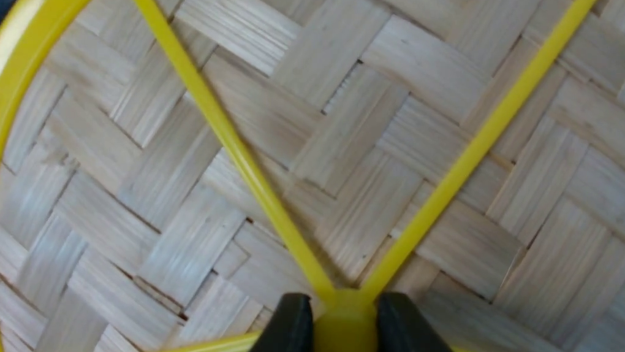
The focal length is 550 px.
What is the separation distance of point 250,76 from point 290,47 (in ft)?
0.037

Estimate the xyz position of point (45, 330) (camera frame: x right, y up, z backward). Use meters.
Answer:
(-0.069, -0.040, -0.146)

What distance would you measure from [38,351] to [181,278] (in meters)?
0.046

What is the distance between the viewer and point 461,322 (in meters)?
0.124

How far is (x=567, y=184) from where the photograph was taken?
12.5cm

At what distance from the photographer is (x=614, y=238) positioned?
4.90 inches

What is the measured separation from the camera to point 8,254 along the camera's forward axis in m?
0.147

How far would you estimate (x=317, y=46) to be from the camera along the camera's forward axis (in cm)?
12.6

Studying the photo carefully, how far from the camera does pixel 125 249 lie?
138 millimetres

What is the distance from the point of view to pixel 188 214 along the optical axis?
135 mm

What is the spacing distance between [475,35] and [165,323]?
10.0cm

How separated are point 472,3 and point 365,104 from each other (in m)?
0.032

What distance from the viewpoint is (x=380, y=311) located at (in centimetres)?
10.6

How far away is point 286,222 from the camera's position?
0.129m

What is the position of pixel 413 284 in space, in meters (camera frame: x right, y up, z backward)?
(0.023, -0.025, -0.127)

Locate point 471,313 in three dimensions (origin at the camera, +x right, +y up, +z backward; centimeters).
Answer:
(3.6, -3.1, -12.4)

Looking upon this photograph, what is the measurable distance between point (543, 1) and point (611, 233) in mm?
54

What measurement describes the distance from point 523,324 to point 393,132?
0.052 metres
